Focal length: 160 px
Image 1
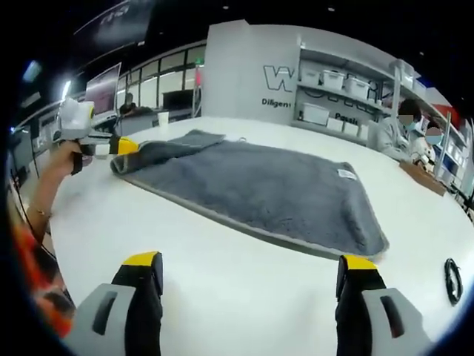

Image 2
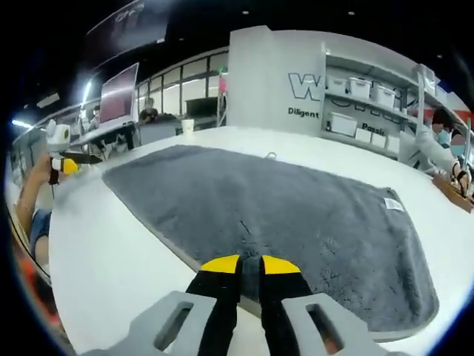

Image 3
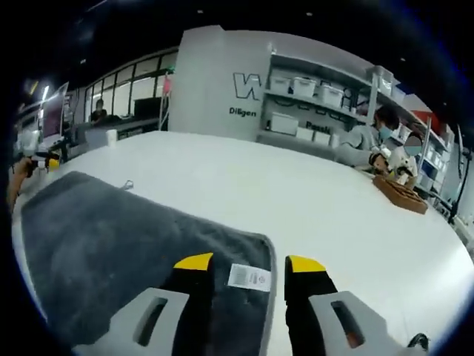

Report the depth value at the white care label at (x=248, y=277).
The distance between the camera and the white care label at (x=248, y=277) comes out to 17 centimeters.
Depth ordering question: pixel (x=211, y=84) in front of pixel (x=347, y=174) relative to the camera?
nope
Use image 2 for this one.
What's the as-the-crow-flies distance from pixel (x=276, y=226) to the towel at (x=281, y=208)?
In the real scene, pixel (x=276, y=226) and the towel at (x=281, y=208) are separated by 4 centimeters, point to point.
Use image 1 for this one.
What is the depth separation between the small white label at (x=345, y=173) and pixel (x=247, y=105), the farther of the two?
Along the optical axis, pixel (x=247, y=105) is offset behind the small white label at (x=345, y=173) by 220 centimeters.
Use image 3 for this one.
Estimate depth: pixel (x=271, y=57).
Measured from the camera, pixel (x=271, y=57) is 158 centimeters away.
